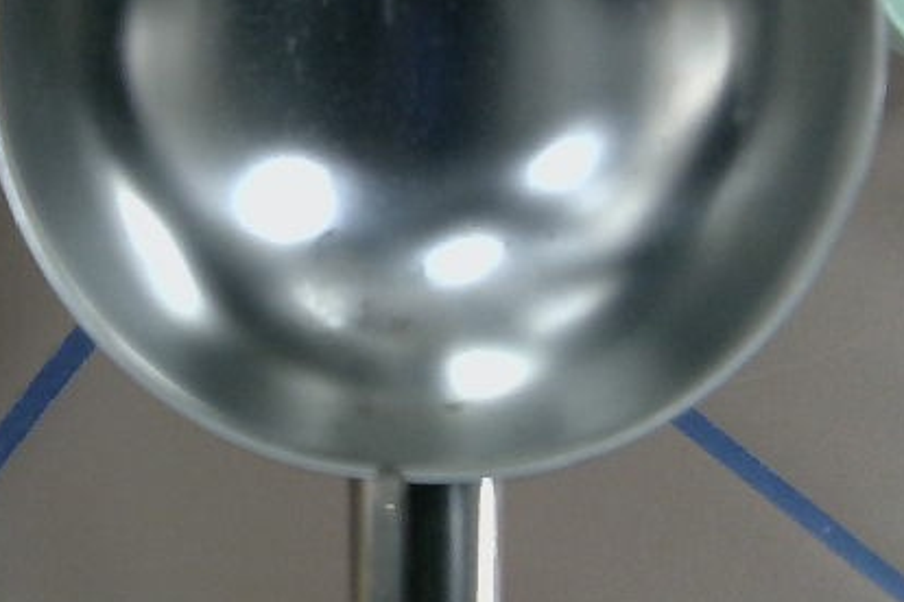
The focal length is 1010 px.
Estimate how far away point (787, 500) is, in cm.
39.9
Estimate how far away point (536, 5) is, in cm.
14.3
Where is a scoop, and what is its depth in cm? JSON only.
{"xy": [433, 38], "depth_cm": 14.2}
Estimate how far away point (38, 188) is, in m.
0.139
